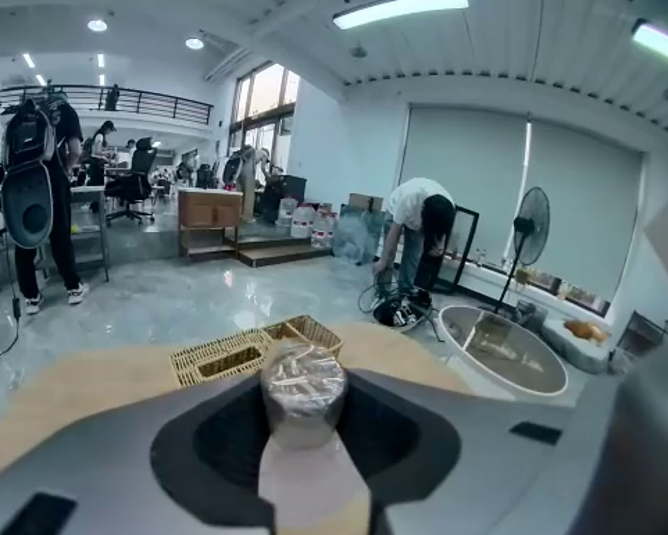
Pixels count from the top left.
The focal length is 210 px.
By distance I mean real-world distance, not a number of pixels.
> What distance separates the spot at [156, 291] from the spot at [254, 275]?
0.97 m
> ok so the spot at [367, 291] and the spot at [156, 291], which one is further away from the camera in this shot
The spot at [367, 291]
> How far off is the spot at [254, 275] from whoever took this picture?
2.10 m
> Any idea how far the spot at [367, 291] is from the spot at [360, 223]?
1.21 m
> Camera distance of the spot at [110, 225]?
1.72 m
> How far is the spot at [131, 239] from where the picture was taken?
1.67 m
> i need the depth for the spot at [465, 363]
0.67 m
